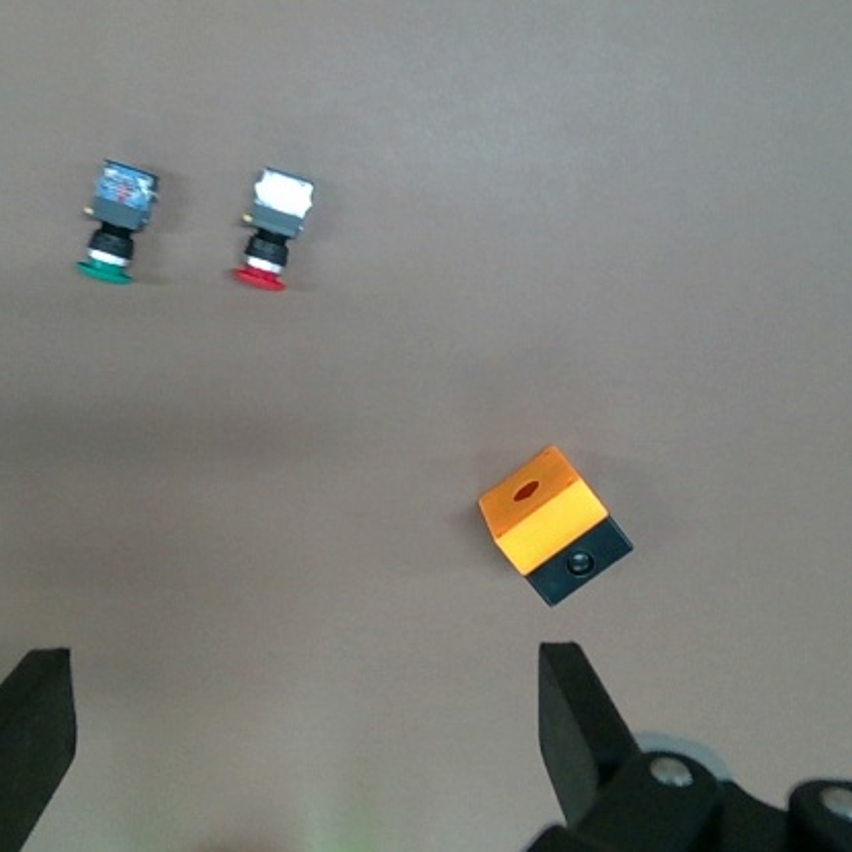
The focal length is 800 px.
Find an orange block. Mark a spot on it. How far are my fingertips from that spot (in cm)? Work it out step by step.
Where the fingertips would meet: at (306, 658), depth ≈ 16.4 cm
Orange block: at (543, 508), depth ≈ 52.6 cm
Forward = object depth - fingertip depth = 52.6 - 16.4 = 36.2 cm
Right of the fingertips ≈ 13.3 cm
Down from the fingertips ≈ 3.3 cm
Distance = sqrt(forward^2 + right^2 + down^2) = sqrt(36.2^2 + 13.3^2 + 3.3^2) = 38.7 cm
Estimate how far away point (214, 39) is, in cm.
52.8
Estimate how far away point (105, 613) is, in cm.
62.0
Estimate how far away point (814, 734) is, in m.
0.65
